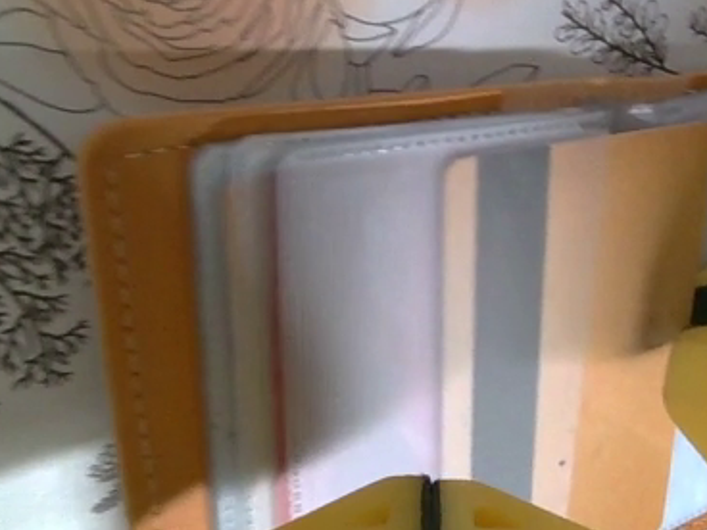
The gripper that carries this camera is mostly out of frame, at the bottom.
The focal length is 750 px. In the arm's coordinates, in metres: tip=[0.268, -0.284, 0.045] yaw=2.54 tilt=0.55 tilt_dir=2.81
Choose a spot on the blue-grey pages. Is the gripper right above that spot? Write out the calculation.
Blue-grey pages: at (362, 300)
Going straight down, the gripper lands at: (362, 444)
Gap right in the picture ≈ 0.001 m
Gap up in the picture ≈ 0.024 m
Picture right, in the arm's axes = (cos(yaw), sin(yaw)) = (cos(2.54), sin(2.54)) = (-0.824, 0.566)
Picture up, in the arm's axes = (-sin(yaw), cos(yaw)) = (-0.566, -0.824)
Move = gap right × picture right + gap up × picture up = 0.001 × (-0.824, 0.566) + 0.024 × (-0.566, -0.824) = (-0.014, -0.019) m
New position = tip + move = (0.268, -0.284) + (-0.014, -0.019) = (0.254, -0.303) m
Length of the move = √((-0.014)² + (-0.019)²) = 0.024 m
Lined up (within 0.02 m)? 0.024 ≥ 0.02, so no
